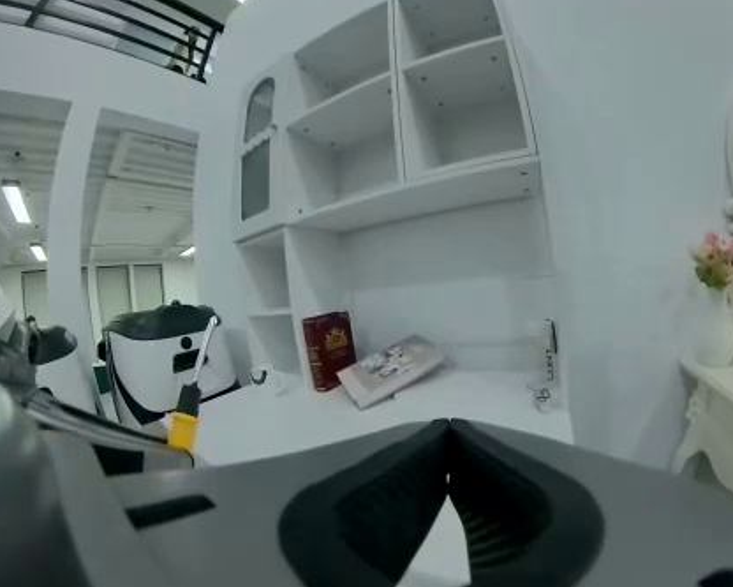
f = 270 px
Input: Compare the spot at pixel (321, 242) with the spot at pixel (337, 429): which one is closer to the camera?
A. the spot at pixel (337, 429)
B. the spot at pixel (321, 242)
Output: A.
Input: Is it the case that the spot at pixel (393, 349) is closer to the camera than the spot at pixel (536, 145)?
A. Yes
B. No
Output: B.
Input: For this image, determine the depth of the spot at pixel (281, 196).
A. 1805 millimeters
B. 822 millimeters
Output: B.
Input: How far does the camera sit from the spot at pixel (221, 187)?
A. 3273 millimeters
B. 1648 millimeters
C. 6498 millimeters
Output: B.
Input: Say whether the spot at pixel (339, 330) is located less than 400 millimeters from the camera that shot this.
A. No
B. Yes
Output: A.
